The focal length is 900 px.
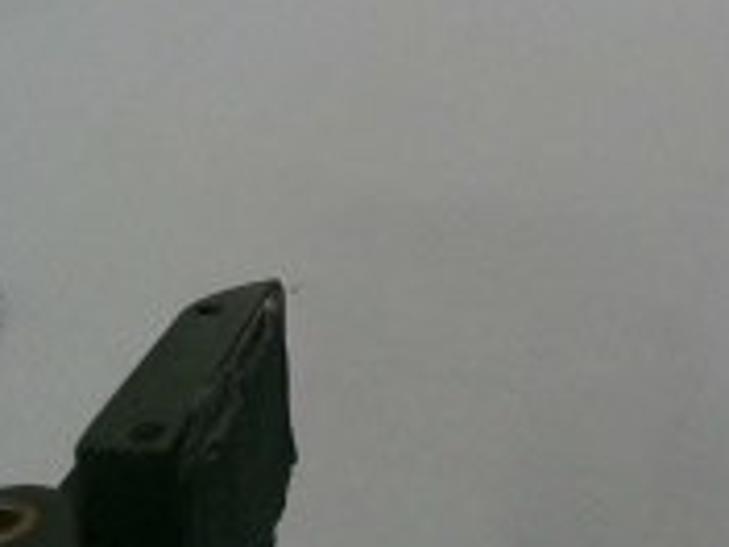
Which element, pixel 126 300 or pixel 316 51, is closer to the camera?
pixel 126 300

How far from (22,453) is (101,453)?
3.96 inches

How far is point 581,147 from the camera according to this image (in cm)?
19.1

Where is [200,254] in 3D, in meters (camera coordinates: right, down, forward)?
(-0.032, -0.004, 0.184)

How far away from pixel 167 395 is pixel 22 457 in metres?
0.096

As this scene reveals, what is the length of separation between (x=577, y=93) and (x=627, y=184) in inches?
1.15

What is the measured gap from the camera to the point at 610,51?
208 millimetres

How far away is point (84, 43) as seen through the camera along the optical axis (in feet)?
0.749

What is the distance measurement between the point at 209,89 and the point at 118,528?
158 millimetres

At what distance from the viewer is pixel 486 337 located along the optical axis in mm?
164

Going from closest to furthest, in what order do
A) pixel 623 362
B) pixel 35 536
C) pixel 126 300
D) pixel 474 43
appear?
1. pixel 35 536
2. pixel 623 362
3. pixel 126 300
4. pixel 474 43

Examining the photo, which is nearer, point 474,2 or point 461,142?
point 461,142

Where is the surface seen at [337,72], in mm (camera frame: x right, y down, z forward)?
(-6, -47, 213)

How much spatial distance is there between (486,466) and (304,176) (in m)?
0.077

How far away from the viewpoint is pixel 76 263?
0.186 m

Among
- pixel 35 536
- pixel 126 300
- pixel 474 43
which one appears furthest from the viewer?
pixel 474 43

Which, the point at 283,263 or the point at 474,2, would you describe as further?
the point at 474,2

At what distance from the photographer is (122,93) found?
21.6 centimetres

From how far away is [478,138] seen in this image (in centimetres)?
19.5

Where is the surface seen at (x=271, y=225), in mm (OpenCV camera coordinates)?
(-18, -10, 186)

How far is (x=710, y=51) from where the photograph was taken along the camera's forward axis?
20.5cm

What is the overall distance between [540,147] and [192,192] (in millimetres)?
74

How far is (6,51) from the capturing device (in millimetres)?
229
